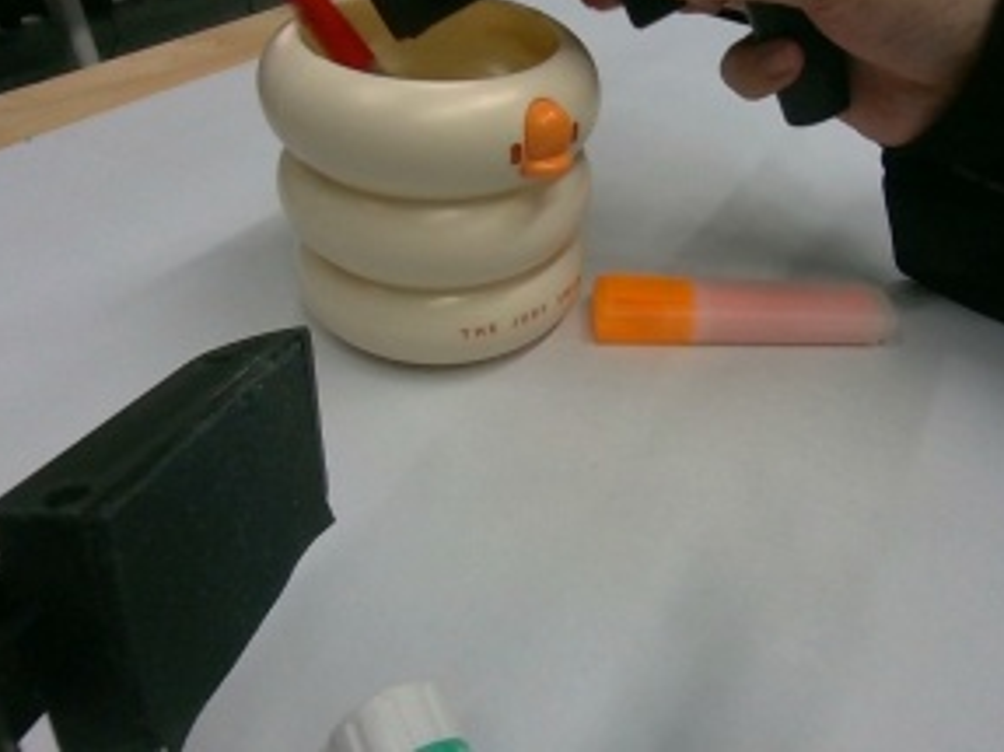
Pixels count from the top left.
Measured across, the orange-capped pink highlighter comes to 2.1 cm.
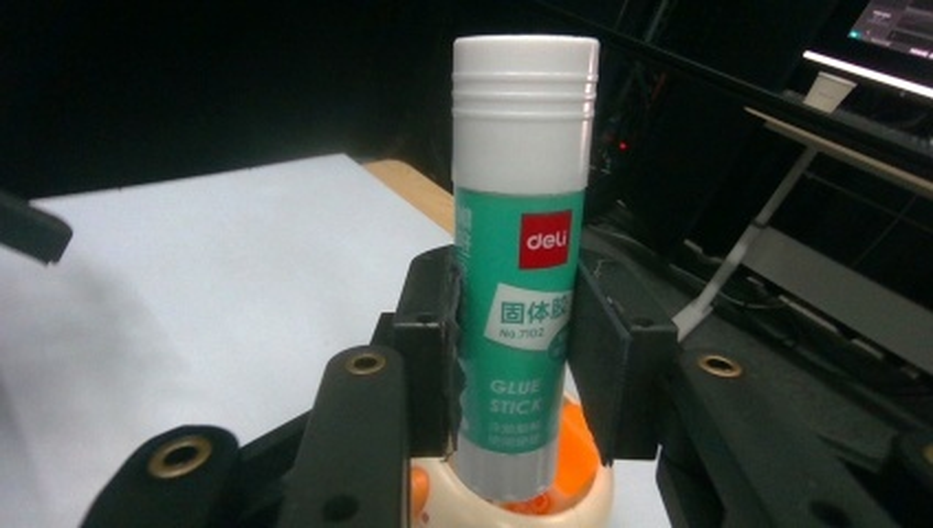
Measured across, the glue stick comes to 2.1 cm.
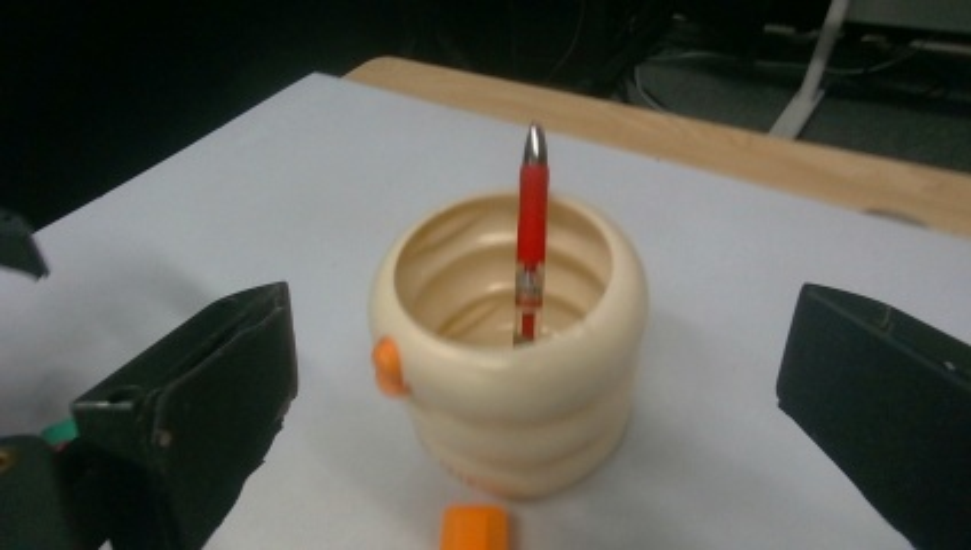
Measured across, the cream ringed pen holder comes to 8.7 cm.
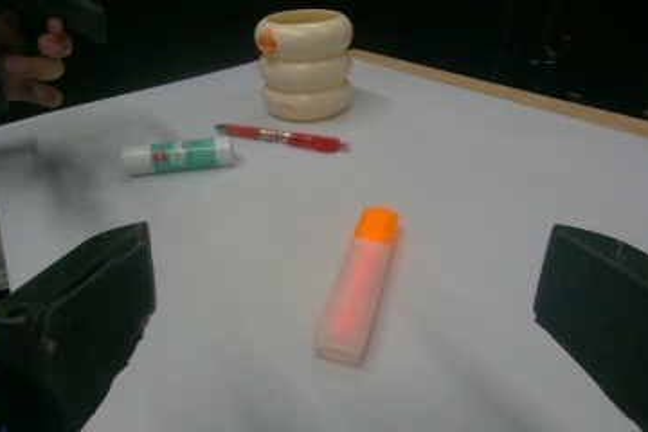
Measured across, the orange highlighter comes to 2.5 cm.
